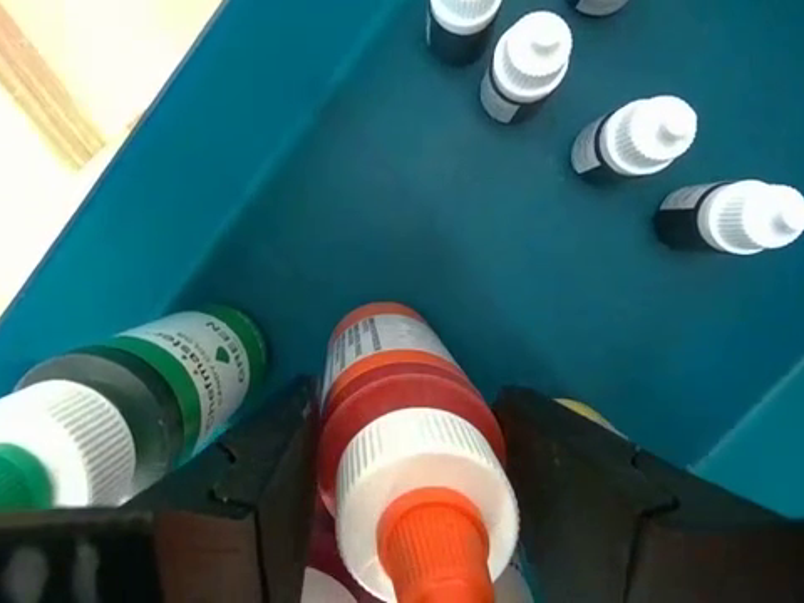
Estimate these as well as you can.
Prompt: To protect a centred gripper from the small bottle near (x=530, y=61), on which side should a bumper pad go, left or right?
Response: right

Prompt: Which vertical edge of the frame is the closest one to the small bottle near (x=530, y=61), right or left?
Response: right

